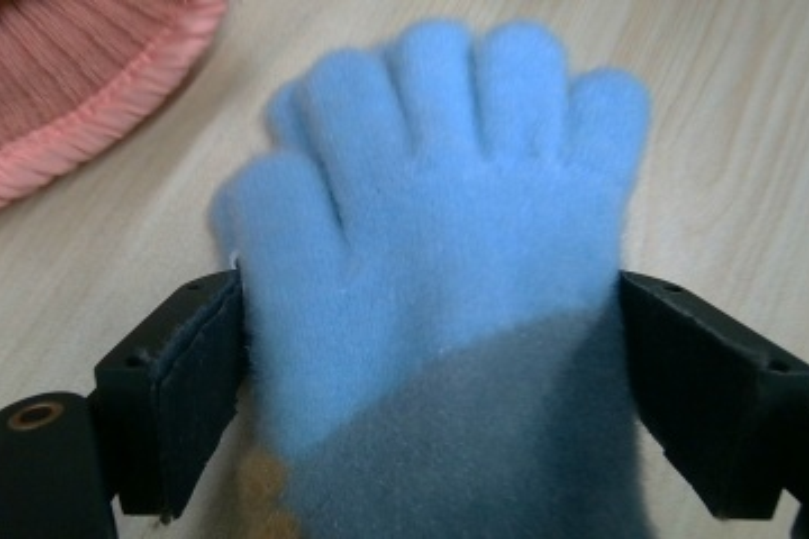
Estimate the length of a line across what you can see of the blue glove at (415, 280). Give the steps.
Real size ~ 6.8 cm
Endpoints: (244, 281), (614, 279)
Size in pixels = sqrt((614 - 244)**2 + (281 - 279)**2) = 370 px
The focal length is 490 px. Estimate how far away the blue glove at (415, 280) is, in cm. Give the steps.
Distance from the camera = focal length * real size / size in pixels = 490 * 6.8 / 370 = 9.0 cm
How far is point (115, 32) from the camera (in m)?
0.100
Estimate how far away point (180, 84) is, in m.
0.119
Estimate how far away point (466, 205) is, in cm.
8.7
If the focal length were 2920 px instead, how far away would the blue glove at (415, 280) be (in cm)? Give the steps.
Distance from the camera = focal length * real size / size in pixels = 2920 * 6.8 / 370 = 53.7 cm
